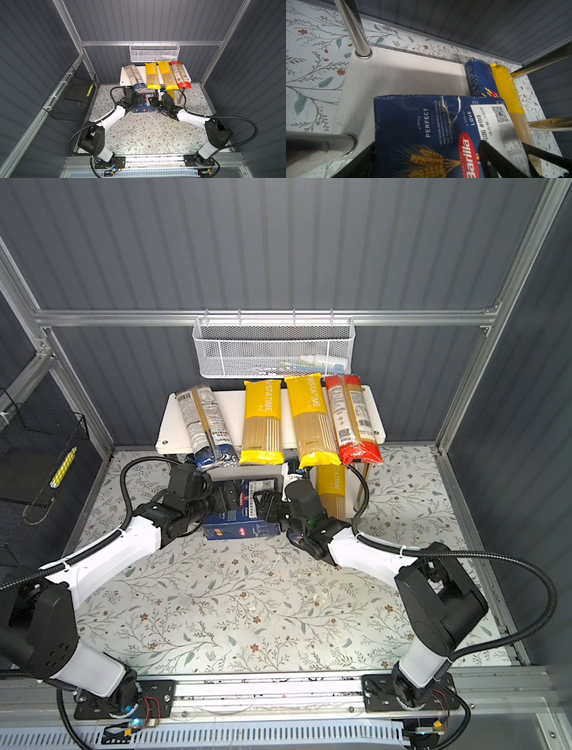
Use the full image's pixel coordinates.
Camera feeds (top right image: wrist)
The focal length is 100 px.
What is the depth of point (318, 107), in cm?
20.1
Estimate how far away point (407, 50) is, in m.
0.327
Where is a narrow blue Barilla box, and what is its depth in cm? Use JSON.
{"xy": [479, 78], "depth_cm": 25.5}
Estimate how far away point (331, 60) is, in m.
0.238
